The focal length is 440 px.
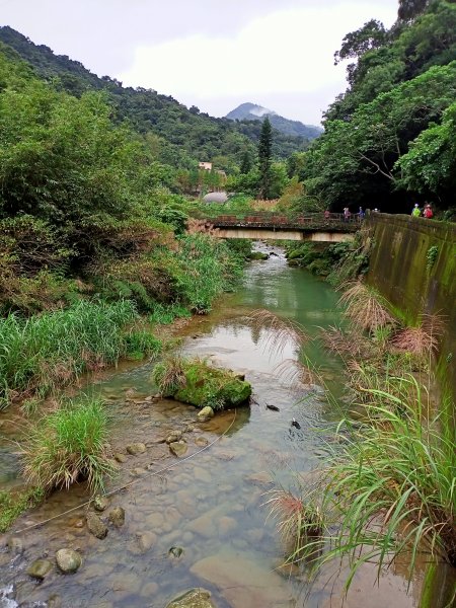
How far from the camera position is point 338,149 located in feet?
82.6

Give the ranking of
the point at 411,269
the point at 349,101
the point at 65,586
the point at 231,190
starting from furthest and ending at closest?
the point at 231,190 → the point at 349,101 → the point at 411,269 → the point at 65,586

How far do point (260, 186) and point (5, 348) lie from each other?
46.2 m

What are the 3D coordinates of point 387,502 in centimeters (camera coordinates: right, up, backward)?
(99, -123, -272)

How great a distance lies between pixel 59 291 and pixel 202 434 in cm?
531

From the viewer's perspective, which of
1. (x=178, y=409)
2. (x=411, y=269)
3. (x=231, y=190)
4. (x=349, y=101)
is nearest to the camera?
(x=178, y=409)

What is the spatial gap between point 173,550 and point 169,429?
2.52 meters

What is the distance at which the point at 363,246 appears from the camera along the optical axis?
20.3 metres

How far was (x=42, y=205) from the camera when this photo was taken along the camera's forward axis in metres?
10.7

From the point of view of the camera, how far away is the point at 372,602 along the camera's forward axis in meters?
3.79

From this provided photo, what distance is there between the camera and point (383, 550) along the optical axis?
246cm

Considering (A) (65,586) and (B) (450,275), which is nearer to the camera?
(A) (65,586)

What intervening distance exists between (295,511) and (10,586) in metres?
2.72

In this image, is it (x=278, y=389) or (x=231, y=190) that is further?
(x=231, y=190)

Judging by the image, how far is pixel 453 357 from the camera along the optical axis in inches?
276

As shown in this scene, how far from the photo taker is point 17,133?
1087 cm

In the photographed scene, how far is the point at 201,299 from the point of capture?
14508mm

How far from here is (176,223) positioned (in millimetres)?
19234

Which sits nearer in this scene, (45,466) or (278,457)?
(45,466)

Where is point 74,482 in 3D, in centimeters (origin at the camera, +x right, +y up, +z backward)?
(-186, -217, -530)

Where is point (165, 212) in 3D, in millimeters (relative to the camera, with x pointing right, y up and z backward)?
(-2738, 4030, -19250)

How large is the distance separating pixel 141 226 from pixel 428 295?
8407 mm

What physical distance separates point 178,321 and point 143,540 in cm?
865
